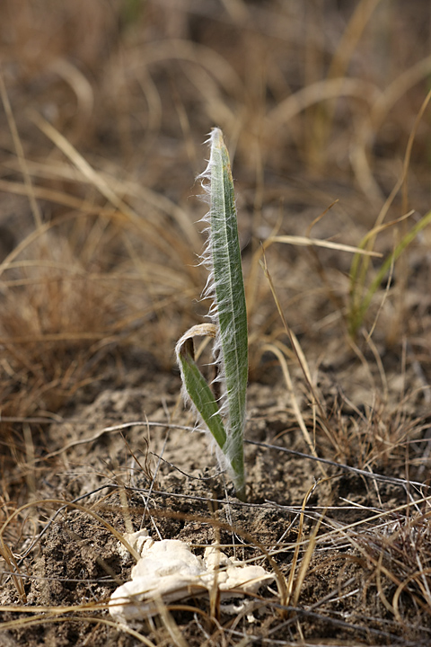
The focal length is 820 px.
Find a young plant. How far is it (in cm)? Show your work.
Location: (221, 323)
Opposite edges: (218, 128), (240, 498)
Span in pixels = sqrt((240 - 218)**2 + (498 - 128)**2) = 371 px
Real span ~ 8.3 cm
Distance from the camera = focal length * real span / span in pixels = 820 * 8.3 / 371 = 18.3 cm
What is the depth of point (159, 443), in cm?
22.4
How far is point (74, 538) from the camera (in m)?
0.195
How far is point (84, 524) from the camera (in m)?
0.198
